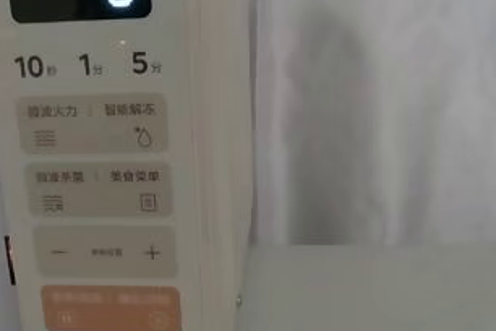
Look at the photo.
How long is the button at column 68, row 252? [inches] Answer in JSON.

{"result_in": 2.2}

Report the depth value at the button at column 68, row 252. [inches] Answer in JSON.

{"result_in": 10.1}

